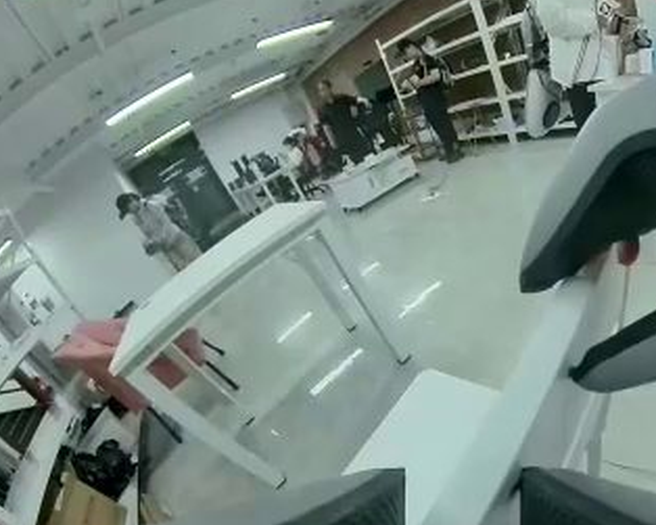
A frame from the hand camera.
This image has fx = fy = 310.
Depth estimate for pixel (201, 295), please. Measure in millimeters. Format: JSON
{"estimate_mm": 977}
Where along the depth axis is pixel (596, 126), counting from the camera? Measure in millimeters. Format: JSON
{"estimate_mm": 87}
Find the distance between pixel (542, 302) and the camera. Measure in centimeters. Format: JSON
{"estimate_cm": 116.6}
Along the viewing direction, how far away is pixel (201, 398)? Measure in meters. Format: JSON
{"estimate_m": 2.201}
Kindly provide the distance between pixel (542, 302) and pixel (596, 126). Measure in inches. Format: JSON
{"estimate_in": 54.5}
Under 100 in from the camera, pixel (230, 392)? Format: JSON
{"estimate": true}
